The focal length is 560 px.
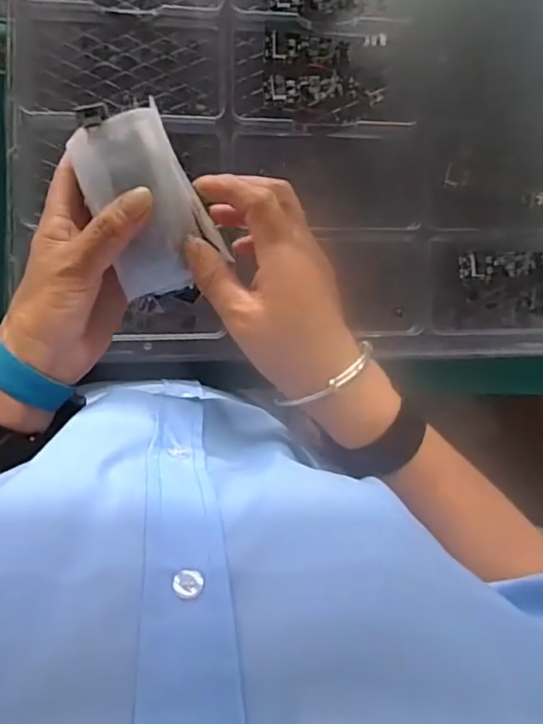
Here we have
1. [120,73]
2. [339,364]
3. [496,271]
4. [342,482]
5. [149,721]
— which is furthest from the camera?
[496,271]

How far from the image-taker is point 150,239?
0.30 meters

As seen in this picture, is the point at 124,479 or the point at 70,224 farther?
the point at 70,224

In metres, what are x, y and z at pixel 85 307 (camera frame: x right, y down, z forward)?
(-0.104, -0.031, 0.304)

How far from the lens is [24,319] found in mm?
293

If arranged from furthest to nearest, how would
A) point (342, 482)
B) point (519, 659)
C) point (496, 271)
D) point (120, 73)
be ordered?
point (496, 271), point (120, 73), point (342, 482), point (519, 659)

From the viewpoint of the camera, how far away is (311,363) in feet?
1.00

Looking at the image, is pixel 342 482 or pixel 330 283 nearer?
pixel 342 482

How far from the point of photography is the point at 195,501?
0.26m

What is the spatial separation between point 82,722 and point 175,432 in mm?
158

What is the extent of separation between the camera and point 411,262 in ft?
1.71

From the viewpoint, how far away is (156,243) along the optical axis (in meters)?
0.31

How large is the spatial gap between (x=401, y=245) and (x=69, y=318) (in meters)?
0.33

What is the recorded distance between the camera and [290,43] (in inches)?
18.76

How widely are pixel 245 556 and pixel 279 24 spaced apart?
448 millimetres

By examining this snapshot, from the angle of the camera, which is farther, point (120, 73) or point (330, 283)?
point (120, 73)

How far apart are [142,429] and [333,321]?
120mm

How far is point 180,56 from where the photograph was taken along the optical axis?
47.1 cm

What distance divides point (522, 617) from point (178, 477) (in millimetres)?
159

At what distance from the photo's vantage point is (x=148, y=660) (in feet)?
0.62

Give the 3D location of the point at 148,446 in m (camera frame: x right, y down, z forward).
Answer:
(-0.064, 0.042, 0.290)

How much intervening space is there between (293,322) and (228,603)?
0.14 m

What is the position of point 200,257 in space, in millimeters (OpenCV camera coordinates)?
(-40, -59, 305)
